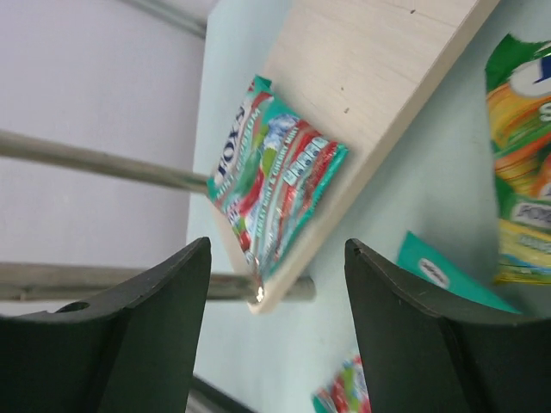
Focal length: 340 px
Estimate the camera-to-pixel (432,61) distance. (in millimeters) 203 millimetres
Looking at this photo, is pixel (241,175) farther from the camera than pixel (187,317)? Yep
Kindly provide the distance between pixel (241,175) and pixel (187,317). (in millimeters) 205 millimetres
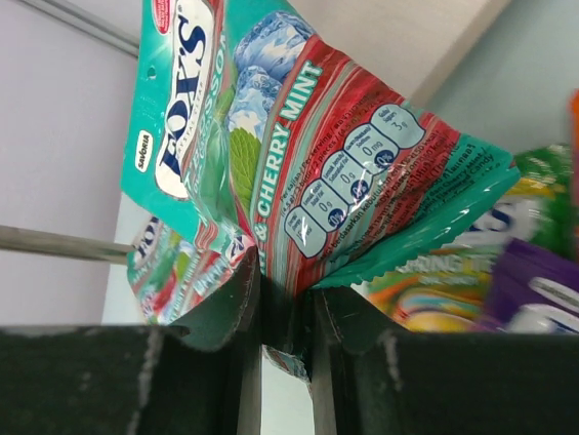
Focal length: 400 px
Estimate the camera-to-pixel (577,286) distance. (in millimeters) 189 millimetres
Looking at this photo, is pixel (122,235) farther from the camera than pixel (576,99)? Yep
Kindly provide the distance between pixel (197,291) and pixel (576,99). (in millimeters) 279 millimetres
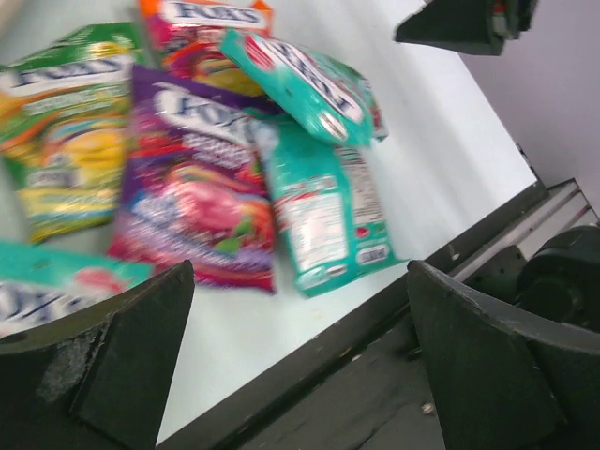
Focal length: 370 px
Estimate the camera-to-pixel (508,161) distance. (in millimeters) 521 millimetres
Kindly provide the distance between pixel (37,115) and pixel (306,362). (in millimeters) 276 millimetres
